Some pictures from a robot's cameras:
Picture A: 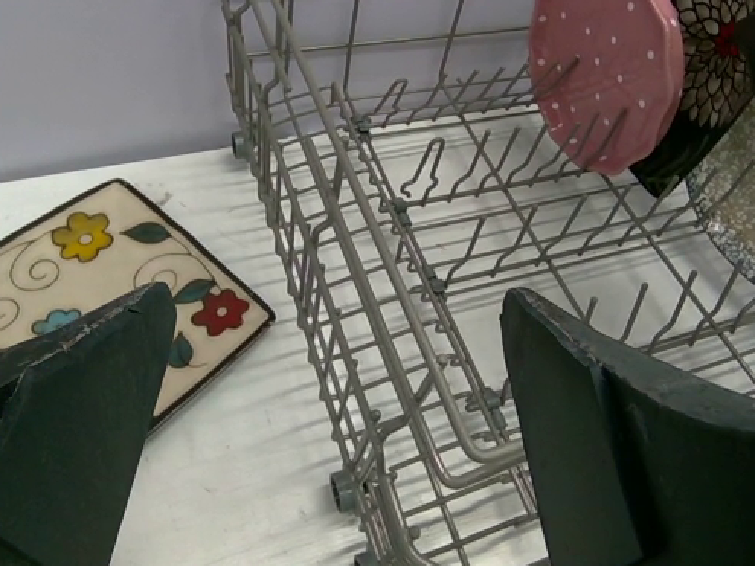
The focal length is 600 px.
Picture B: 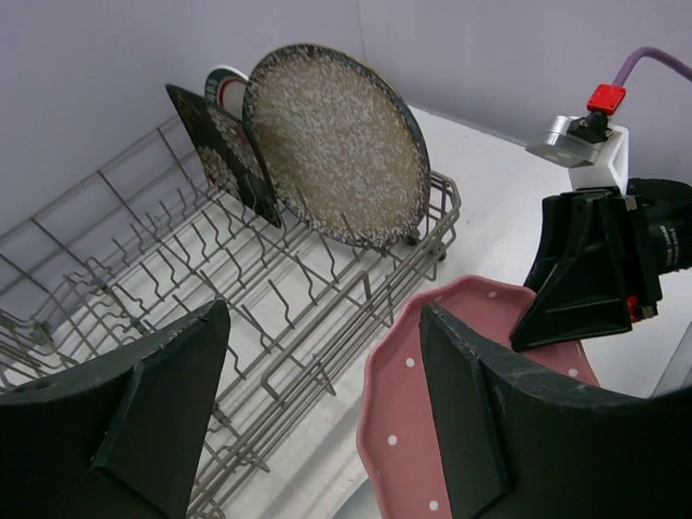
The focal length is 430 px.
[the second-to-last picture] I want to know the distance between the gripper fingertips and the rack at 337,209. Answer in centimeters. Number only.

16.9

